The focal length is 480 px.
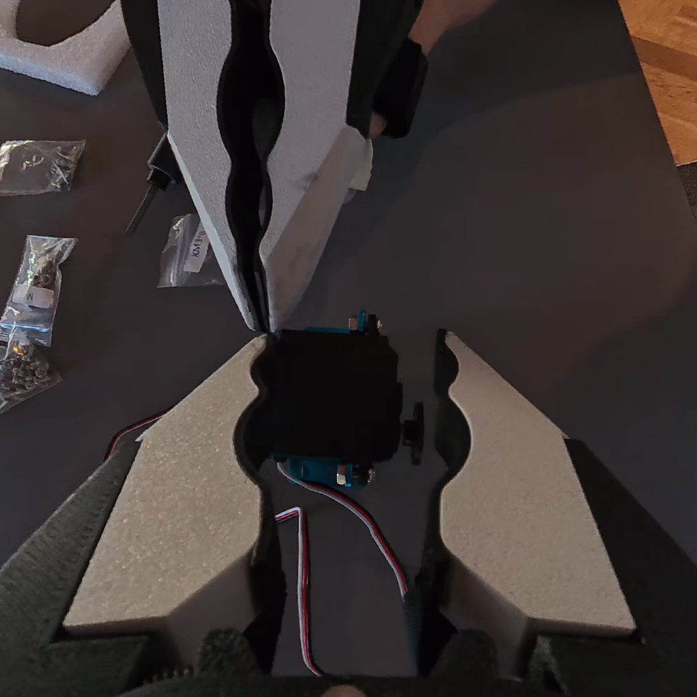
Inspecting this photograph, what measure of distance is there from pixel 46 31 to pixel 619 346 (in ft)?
1.261

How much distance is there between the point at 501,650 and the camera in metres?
0.063

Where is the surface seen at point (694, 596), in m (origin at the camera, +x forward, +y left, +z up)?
(0.062, -0.047, -0.034)

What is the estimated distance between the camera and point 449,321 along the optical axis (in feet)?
0.687

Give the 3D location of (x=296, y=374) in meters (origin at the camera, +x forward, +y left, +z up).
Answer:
(0.151, 0.016, -0.009)

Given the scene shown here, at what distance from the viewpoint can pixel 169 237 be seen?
0.257 metres

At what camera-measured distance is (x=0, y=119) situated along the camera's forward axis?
314 mm

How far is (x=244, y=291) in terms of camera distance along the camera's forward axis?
15.2 cm

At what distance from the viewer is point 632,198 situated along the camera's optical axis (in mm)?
206

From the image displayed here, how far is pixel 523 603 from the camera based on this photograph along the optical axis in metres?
0.062

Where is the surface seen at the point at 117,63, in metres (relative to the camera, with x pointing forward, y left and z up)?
(0.300, 0.136, 0.165)

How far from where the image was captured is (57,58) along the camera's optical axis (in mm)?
296

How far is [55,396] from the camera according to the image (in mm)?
248
